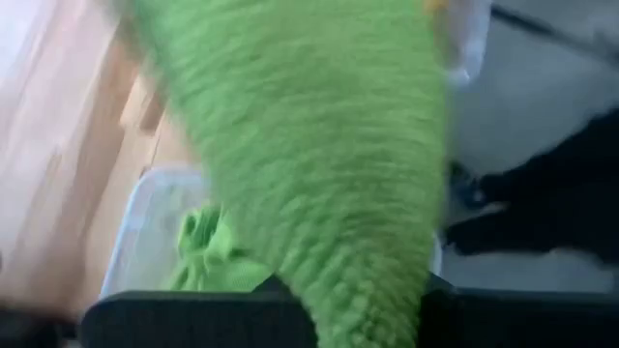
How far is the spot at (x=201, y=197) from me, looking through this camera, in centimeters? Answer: 38.7 cm
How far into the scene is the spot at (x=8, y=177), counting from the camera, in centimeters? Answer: 35.0 cm
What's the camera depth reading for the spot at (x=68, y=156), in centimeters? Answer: 36.3 cm
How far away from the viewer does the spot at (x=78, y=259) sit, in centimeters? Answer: 35.5 cm
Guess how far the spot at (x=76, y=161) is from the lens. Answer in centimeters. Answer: 36.5 cm
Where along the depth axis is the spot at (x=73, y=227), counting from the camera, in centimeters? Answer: 35.7 cm
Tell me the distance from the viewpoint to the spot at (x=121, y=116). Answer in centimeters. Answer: 37.9 cm
